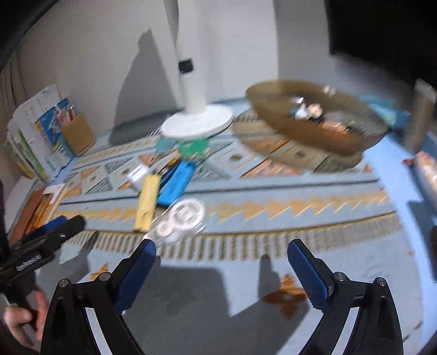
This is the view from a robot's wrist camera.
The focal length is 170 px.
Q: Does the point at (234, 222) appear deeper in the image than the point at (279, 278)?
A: Yes
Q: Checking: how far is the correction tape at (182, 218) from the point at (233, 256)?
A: About 6.5 cm
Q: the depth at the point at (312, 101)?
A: About 31.3 cm
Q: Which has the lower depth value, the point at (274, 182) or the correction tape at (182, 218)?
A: The correction tape at (182, 218)
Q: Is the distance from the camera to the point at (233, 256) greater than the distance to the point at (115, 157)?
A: No
